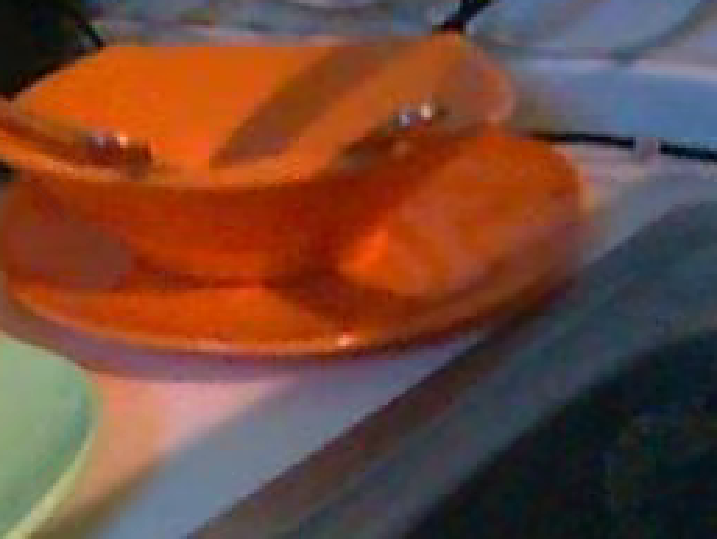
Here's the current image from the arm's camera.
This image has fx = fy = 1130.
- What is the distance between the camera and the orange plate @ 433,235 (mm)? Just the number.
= 402
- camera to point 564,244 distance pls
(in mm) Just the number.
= 389
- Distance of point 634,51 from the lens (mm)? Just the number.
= 506
